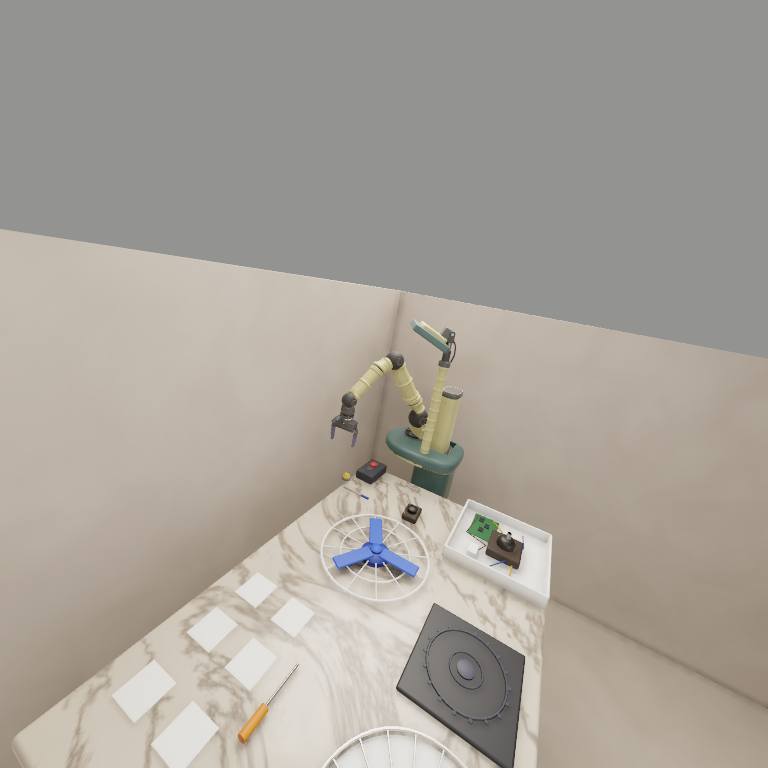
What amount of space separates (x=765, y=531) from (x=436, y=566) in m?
1.661

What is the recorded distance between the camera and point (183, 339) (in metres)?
1.020

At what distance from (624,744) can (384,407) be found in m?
2.019

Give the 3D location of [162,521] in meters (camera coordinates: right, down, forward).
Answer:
(-0.756, 0.469, 1.134)

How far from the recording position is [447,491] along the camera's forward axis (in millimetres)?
1878

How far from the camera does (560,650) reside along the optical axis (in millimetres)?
1816

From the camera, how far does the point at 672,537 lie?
1766 mm

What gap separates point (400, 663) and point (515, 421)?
57.61 inches

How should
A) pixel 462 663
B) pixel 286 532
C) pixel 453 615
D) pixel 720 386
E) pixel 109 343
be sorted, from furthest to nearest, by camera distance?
pixel 720 386 → pixel 286 532 → pixel 453 615 → pixel 462 663 → pixel 109 343

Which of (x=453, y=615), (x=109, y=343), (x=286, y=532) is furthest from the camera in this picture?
(x=286, y=532)

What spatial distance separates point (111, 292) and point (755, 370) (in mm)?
2461

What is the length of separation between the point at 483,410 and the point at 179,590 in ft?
5.789

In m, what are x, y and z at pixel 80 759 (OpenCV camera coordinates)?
(-0.587, 0.726, 0.643)

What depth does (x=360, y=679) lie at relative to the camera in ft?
2.795

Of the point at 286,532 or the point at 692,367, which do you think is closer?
the point at 286,532

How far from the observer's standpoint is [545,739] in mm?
1426

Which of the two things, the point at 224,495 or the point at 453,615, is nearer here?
the point at 453,615

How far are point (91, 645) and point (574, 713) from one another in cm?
199.3

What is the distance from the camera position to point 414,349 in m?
2.262

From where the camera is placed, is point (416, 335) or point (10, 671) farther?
point (416, 335)

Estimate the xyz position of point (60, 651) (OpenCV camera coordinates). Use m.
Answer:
(-0.935, 0.773, 0.961)

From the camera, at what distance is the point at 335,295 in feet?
5.323

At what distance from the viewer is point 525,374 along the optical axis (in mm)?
1962
